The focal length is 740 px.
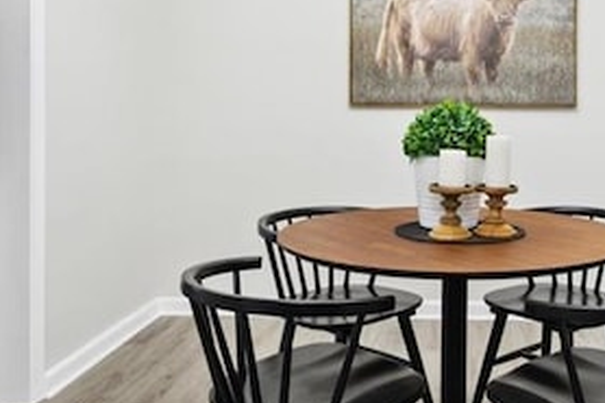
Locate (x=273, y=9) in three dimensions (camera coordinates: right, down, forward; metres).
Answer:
(-0.15, -1.04, 4.02)

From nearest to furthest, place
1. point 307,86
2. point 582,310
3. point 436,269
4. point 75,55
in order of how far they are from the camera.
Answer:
1. point 582,310
2. point 436,269
3. point 75,55
4. point 307,86

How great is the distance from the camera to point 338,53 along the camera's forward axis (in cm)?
399

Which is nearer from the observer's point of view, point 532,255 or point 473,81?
point 532,255

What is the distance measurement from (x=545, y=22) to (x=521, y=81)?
34 cm

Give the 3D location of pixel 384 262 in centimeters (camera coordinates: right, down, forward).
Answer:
(21, 15, 190)

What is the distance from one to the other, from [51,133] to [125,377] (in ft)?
3.52

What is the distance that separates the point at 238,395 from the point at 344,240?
0.55 meters

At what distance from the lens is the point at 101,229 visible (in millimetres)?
3698

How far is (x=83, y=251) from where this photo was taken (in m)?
3.55

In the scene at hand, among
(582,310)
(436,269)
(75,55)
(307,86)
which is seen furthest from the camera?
(307,86)

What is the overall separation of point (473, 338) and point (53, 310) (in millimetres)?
1873

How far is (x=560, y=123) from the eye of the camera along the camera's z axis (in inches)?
150

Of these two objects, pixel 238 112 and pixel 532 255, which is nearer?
pixel 532 255

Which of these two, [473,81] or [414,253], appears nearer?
[414,253]

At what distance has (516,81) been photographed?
3.80 meters

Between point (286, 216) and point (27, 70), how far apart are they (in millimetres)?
1144

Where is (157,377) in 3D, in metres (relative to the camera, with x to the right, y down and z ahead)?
(-0.58, 0.73, 3.42)

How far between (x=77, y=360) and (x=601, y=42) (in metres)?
2.94

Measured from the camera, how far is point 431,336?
3.76 m

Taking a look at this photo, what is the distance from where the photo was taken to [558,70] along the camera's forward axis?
3751 millimetres

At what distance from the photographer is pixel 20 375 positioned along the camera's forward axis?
3.20 meters

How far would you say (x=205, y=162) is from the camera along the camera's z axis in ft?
13.8
